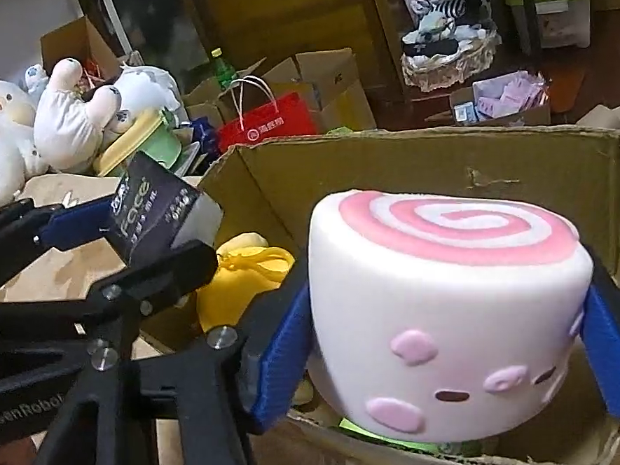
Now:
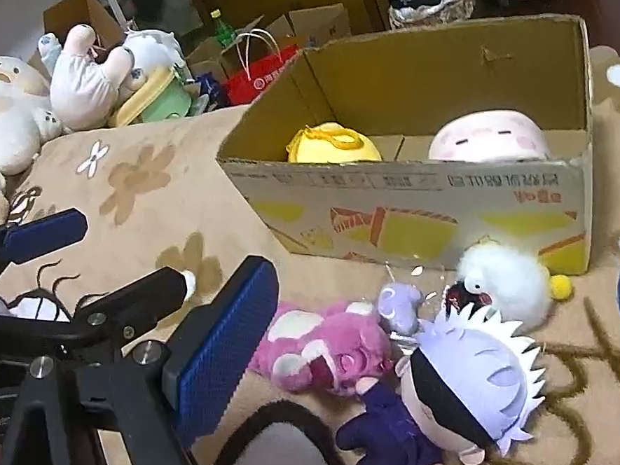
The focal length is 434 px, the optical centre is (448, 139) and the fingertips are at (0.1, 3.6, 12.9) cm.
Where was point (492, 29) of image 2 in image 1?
[485, 142]
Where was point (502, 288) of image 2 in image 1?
out of view
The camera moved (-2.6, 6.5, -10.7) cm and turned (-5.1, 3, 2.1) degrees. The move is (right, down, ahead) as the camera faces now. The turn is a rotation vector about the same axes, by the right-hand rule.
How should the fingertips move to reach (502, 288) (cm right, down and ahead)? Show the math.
Same point in image 1: out of view, so can't triangulate
Depth ≈ 23.3 cm
Right of the camera ≈ 3.0 cm
Down from the camera ≈ 8.4 cm
From the fingertips = (right, down, depth) − fingertips = (3.0, 8.4, 23.3) − (0.1, 3.6, 12.9) = (2.9, 4.8, 10.4) cm
Between the fingers? no
